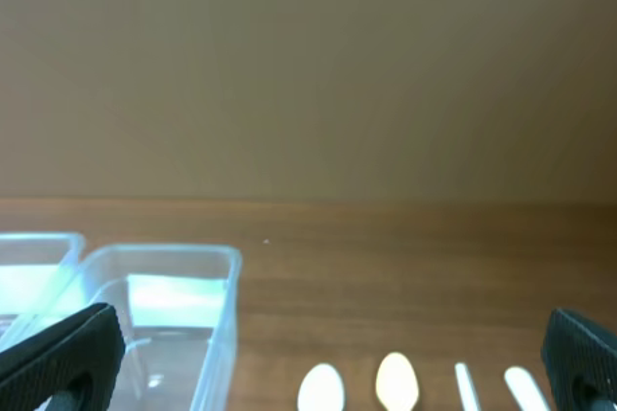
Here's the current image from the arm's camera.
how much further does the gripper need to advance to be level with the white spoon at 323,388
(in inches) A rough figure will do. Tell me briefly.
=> 7 inches along the approach axis.
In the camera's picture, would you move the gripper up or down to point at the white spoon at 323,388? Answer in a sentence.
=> It's down.
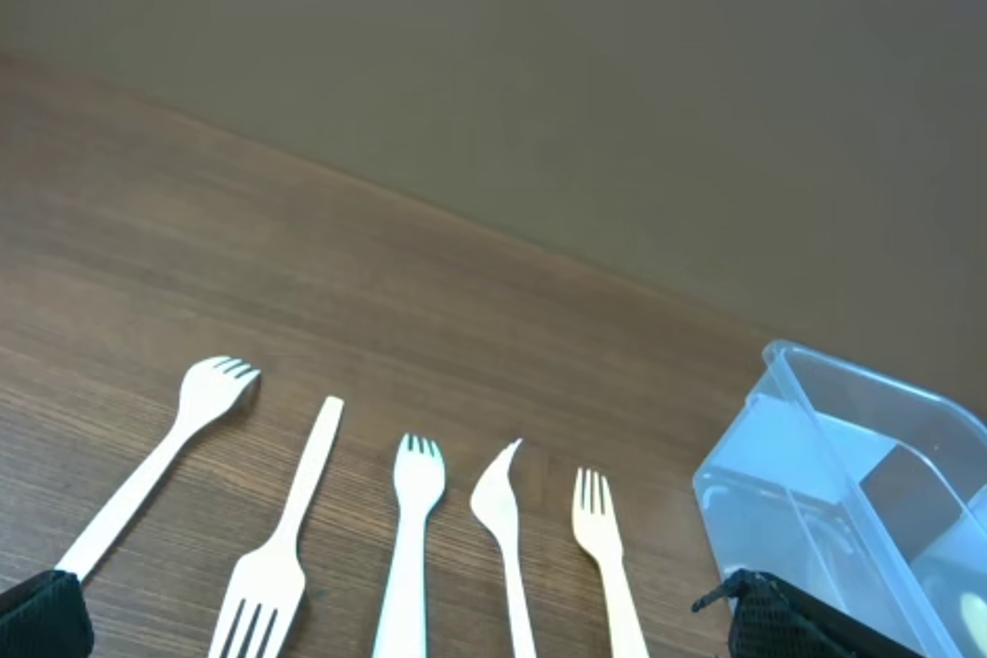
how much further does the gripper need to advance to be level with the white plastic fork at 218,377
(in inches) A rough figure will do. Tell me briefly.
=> 9 inches along the approach axis.
